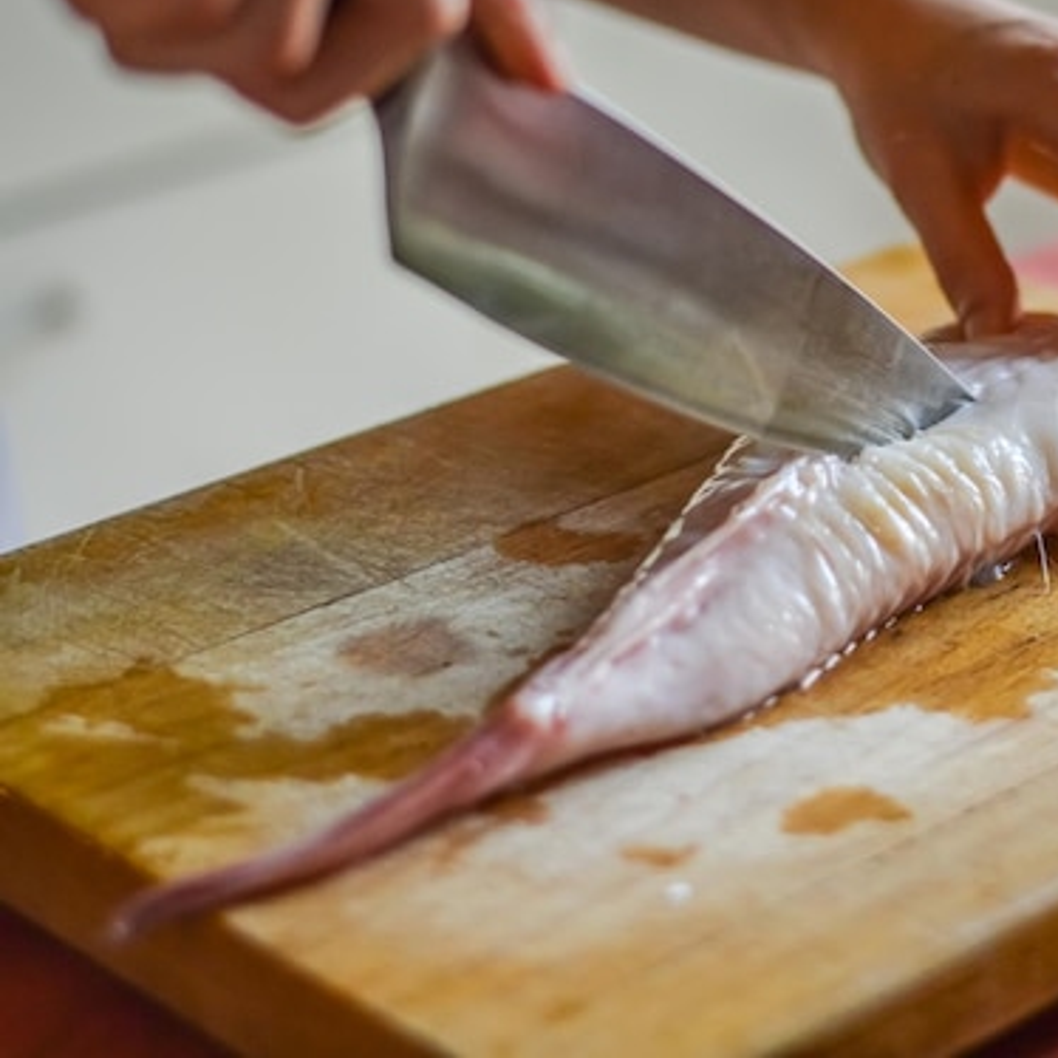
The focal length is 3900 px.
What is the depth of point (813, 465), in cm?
99.6
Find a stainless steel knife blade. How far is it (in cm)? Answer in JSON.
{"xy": [637, 264], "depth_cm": 95.8}
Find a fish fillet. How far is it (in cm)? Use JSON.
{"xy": [801, 575], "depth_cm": 96.1}
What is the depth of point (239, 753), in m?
0.918
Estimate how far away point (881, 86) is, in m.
1.115
